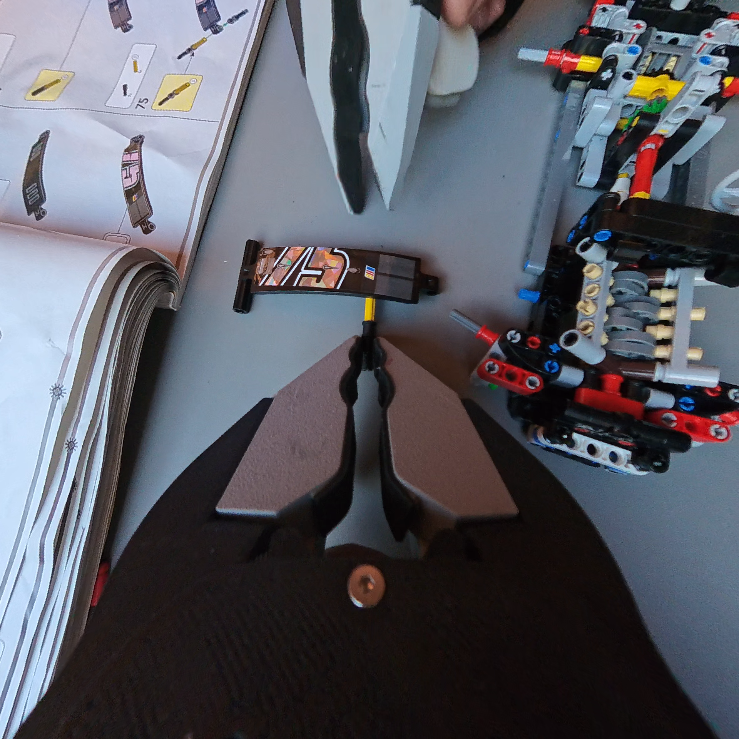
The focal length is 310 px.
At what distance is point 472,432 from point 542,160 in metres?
0.175

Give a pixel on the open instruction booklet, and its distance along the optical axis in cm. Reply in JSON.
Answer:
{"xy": [80, 160], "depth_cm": 18.6}

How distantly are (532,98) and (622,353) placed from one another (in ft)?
0.545

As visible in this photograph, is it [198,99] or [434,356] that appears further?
[198,99]

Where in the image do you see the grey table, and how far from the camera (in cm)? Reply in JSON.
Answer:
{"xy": [280, 192], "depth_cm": 17.9}

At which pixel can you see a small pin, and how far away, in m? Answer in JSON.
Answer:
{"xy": [368, 316], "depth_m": 0.149}

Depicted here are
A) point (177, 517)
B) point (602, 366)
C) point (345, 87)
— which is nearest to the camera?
point (177, 517)

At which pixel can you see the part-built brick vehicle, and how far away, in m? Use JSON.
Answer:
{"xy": [639, 320], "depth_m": 0.120}

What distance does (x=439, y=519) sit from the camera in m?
0.065

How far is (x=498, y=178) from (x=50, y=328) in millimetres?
224

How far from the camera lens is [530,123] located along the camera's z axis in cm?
17.9

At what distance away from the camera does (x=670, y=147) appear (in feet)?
0.460

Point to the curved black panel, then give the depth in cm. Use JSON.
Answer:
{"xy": [340, 274], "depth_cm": 14.8}

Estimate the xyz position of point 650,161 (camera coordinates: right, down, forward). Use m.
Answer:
(0.125, -0.093, 0.138)

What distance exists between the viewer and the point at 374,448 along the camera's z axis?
0.143m

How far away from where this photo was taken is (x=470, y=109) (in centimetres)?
18.4

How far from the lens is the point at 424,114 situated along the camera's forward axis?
185mm

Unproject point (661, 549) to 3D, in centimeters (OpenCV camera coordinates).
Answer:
(12.0, 7.4, 12.7)

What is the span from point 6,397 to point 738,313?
0.325 meters

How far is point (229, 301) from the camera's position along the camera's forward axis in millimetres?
165

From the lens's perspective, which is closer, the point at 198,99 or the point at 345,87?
the point at 345,87

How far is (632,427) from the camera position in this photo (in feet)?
0.346
